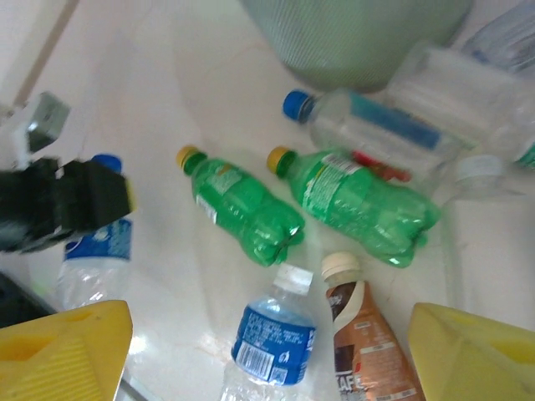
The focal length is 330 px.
1. To bring the brown-labelled bottle at <364, 347> within the gripper's grasp, should the gripper travel toward the camera image's right side?
Yes
2. After img = np.fliplr(img), which side of the brown-labelled bottle at <364, 347> is the blue-label bottle at <272, 342> on, right or left?
Right
